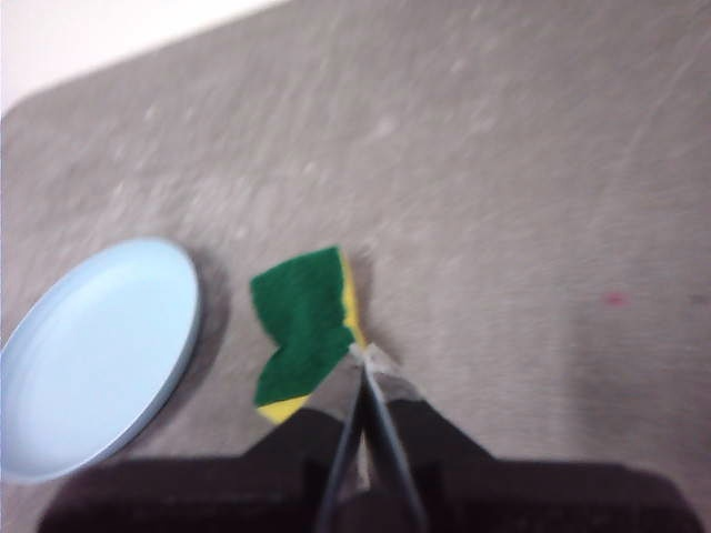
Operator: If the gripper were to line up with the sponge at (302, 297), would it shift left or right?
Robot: left
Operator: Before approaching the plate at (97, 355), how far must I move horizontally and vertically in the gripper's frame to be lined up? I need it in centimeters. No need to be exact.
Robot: left: 22 and down: 14
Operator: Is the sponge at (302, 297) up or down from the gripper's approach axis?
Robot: down
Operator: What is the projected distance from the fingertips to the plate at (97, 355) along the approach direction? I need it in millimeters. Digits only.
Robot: 239
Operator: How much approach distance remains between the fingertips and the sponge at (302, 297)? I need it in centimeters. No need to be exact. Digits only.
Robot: 17
